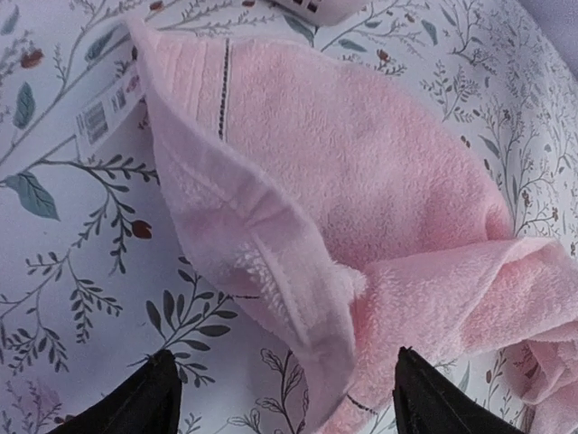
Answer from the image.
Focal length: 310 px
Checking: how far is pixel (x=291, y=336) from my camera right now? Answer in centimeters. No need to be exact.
Approximately 9 centimeters.

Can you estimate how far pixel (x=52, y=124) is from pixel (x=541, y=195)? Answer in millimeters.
Approximately 403 millimeters.

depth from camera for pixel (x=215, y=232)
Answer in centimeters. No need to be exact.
Approximately 9 centimeters.

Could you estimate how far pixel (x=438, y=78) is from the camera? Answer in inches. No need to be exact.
Approximately 9 inches.

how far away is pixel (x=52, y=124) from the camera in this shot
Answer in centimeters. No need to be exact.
Approximately 12 centimeters.

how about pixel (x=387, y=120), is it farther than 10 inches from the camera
No.

